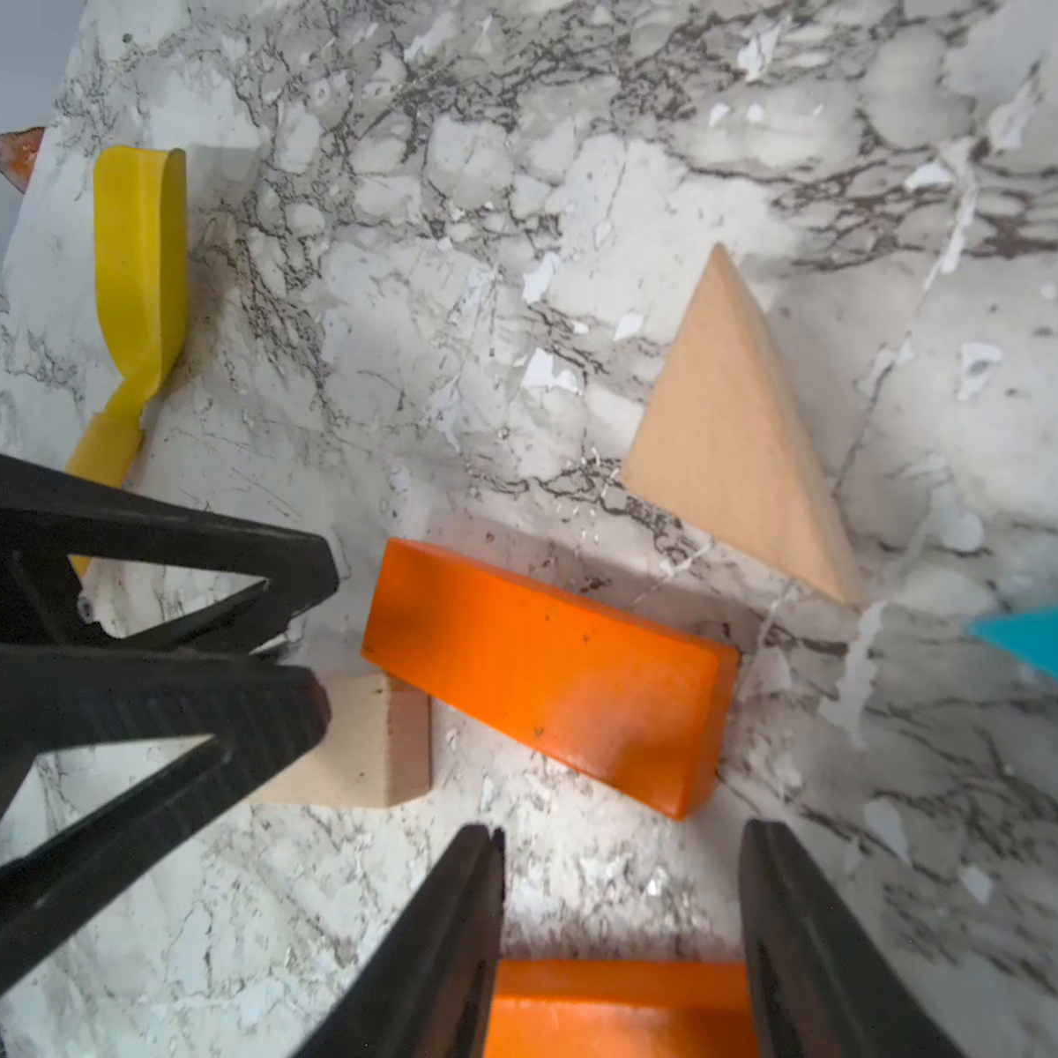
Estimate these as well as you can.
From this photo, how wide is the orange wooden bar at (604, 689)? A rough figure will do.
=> 0.03 m
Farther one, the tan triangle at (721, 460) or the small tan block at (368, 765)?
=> The small tan block
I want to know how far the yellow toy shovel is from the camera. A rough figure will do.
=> 0.21 m
